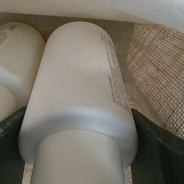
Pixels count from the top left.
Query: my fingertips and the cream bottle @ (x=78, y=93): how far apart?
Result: approx. 4.9 cm
